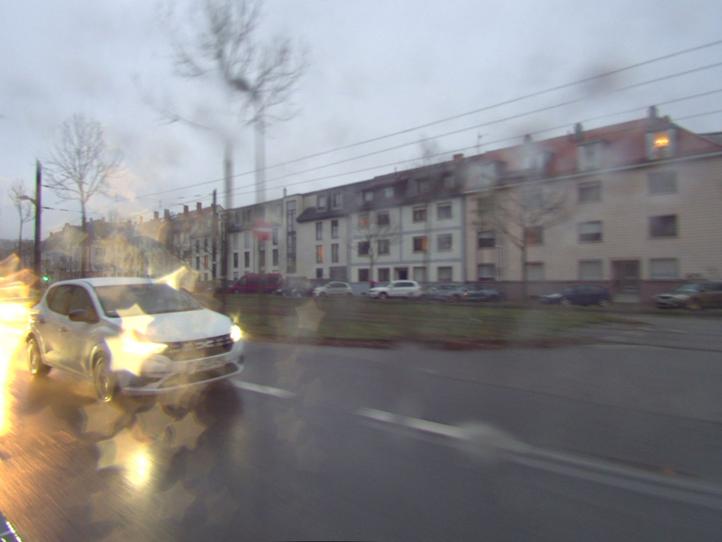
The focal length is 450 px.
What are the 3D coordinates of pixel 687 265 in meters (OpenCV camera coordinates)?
(22.21, -0.36, 32.59)

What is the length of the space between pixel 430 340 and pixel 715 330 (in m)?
8.19

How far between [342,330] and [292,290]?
1682 mm

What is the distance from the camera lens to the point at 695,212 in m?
32.4

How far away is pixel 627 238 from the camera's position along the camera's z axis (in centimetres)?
3484

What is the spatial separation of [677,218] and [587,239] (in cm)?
805

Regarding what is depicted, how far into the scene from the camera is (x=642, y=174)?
3426 cm

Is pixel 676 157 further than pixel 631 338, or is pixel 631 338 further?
pixel 676 157

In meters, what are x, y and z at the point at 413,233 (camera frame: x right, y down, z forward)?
(5.31, -3.71, 46.78)

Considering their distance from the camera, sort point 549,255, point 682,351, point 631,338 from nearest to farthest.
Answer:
point 682,351 < point 631,338 < point 549,255

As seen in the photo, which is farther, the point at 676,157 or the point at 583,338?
the point at 676,157

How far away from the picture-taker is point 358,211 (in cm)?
5099

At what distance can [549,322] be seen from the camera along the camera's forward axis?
1447cm

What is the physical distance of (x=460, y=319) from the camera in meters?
15.5

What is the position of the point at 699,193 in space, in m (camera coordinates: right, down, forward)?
(22.74, -5.08, 32.20)

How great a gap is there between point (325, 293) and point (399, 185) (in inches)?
668

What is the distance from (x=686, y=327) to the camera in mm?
13357

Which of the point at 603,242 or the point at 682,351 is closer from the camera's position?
the point at 682,351

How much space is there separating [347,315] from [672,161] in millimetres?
28411

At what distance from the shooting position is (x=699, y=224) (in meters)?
32.2

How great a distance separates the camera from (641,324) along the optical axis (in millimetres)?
13892

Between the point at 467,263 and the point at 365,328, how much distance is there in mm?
32666

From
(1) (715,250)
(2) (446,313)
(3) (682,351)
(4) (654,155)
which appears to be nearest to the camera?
(3) (682,351)
